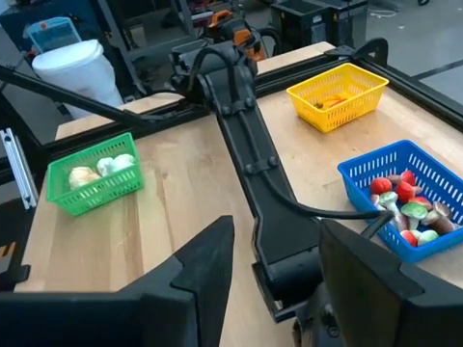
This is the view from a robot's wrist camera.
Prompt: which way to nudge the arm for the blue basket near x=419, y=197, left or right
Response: Right.

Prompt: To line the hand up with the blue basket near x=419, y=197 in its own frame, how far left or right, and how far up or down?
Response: 20.8 cm right, 11.3 cm down.

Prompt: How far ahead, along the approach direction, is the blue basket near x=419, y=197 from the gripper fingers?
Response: Around 27.2 cm.

